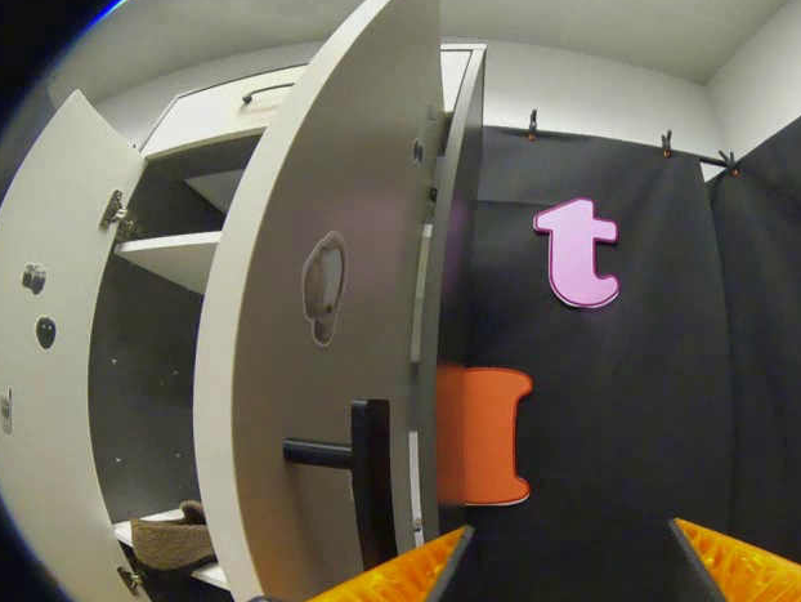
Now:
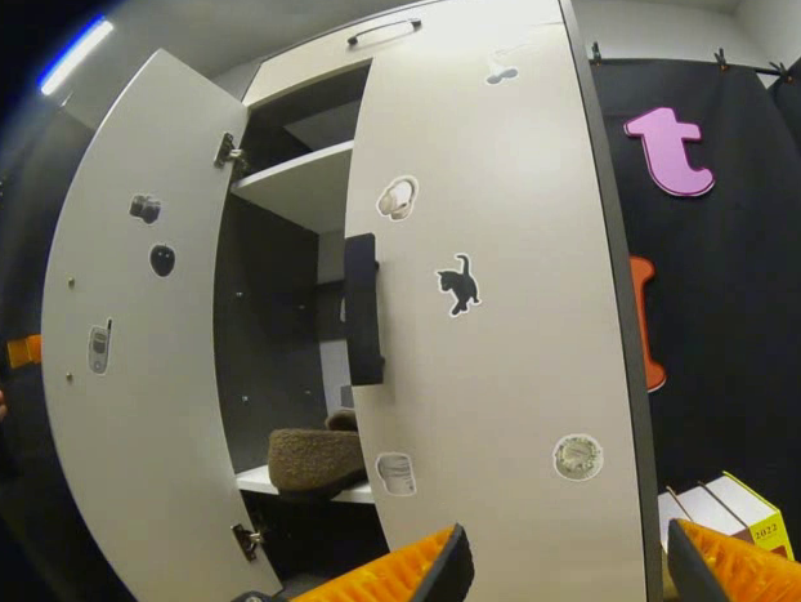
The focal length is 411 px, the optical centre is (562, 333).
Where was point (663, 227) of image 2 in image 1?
[550, 339]
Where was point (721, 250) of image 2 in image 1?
[610, 369]
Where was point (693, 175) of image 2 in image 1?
[596, 283]
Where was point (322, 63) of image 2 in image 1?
[219, 120]
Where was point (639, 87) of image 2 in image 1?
[566, 170]
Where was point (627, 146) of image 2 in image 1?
[531, 243]
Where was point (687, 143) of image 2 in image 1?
[598, 245]
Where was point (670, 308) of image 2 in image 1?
[542, 425]
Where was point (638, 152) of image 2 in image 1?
[541, 252]
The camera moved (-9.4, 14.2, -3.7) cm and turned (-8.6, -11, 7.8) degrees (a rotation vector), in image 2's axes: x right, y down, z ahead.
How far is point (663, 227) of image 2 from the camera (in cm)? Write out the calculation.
In image 1: (550, 339)
Lens distortion: too large to triangulate
Depth ≈ 86.5 cm
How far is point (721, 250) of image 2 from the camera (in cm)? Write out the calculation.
In image 1: (610, 369)
Lens distortion: too large to triangulate
Depth ≈ 85.2 cm
